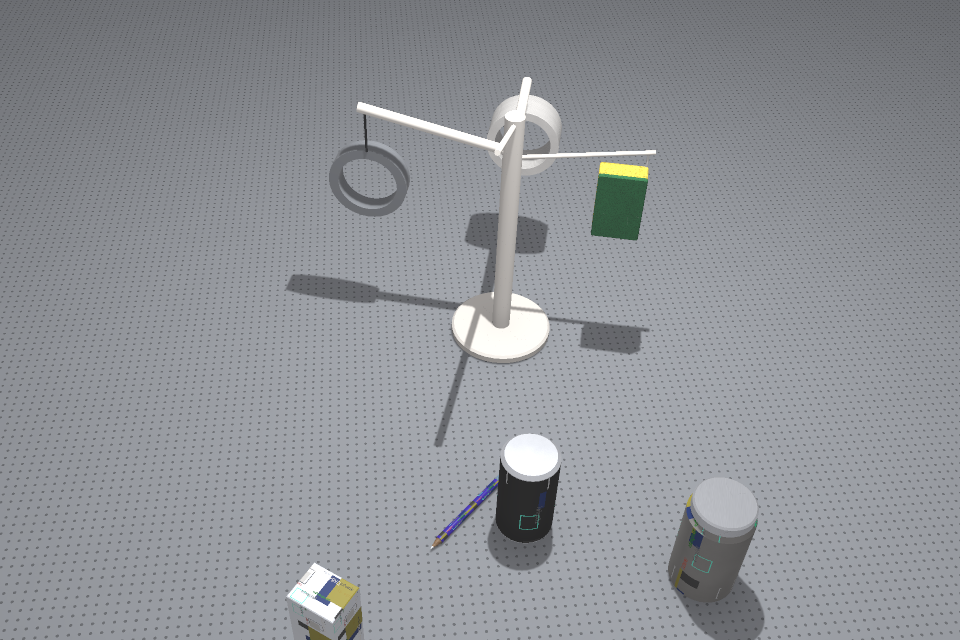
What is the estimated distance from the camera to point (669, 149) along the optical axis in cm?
170.6

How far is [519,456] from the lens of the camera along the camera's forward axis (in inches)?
40.27

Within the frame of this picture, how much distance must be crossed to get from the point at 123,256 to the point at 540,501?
77.9 centimetres

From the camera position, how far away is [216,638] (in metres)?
0.988

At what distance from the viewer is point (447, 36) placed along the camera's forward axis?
1.995 metres

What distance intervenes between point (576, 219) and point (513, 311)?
26.5 centimetres

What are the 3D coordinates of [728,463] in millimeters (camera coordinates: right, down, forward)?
(308, 178, 1183)

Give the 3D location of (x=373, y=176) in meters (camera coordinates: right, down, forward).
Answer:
(-0.180, -0.242, 1.610)

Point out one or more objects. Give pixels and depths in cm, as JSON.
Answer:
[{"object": "can", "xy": [527, 487], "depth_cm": 101.2}, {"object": "pen", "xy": [465, 513], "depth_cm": 110.2}]

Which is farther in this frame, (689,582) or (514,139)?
(514,139)

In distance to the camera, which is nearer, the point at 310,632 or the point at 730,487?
the point at 310,632

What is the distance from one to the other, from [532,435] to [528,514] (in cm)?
8.6

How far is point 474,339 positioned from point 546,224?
30.7 centimetres

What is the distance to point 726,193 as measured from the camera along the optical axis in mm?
1611

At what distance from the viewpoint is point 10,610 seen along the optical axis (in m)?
1.002

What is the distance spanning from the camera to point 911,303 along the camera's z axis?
4.656 feet

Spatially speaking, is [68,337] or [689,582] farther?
[68,337]

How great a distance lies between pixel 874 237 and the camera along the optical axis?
1536mm
